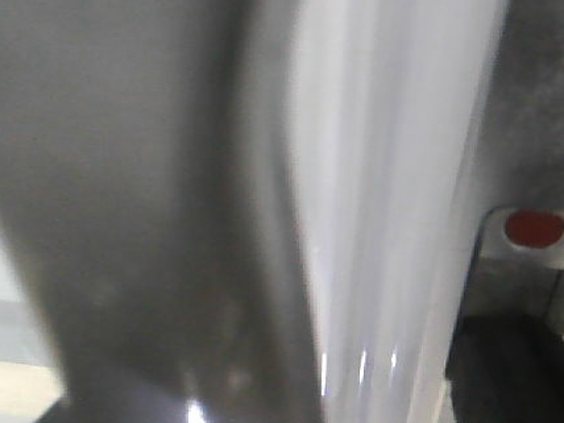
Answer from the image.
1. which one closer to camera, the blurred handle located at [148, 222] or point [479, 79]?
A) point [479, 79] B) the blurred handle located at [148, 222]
B
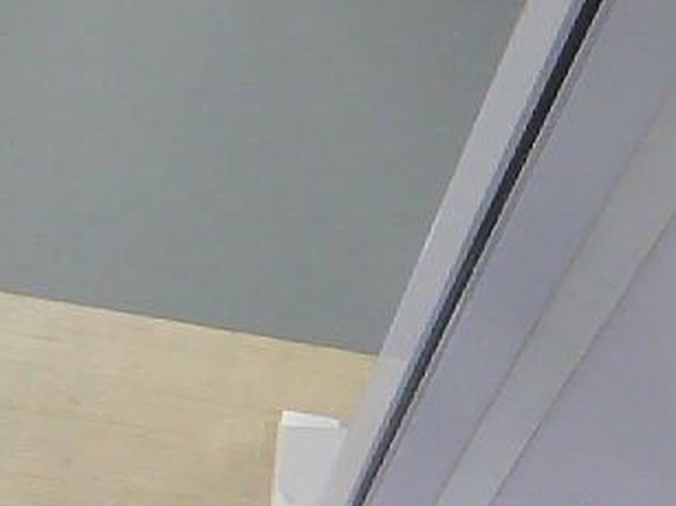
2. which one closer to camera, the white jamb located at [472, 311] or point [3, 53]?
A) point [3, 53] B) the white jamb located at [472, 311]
B
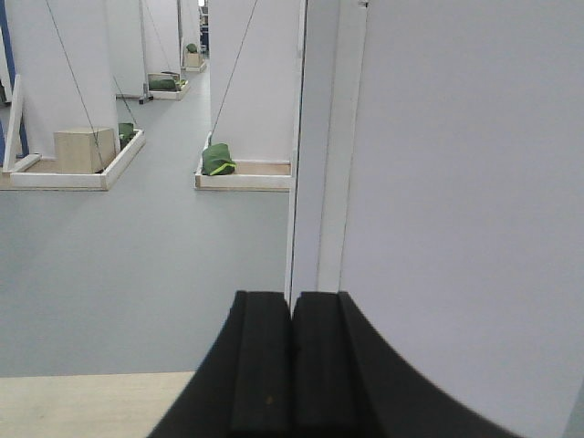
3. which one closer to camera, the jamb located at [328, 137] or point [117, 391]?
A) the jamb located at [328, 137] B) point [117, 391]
A
